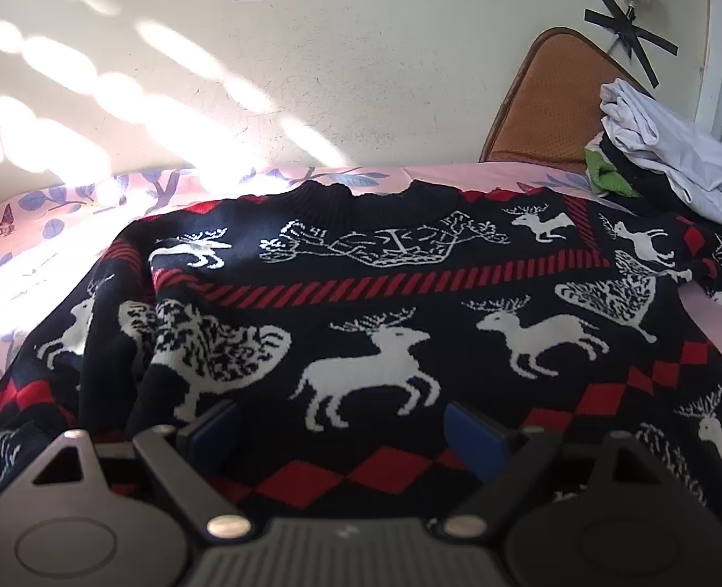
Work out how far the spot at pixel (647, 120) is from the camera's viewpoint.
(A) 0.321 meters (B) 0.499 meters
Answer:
A
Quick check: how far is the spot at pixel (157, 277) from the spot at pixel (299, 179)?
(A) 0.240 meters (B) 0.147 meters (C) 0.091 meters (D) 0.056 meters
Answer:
A
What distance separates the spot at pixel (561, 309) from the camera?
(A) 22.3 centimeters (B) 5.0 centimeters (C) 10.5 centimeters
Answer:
A
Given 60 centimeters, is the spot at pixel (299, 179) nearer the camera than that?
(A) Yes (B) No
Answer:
A
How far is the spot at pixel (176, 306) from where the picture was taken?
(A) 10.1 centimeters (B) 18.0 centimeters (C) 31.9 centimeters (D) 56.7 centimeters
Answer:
B
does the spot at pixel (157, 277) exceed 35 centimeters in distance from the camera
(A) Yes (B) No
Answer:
B
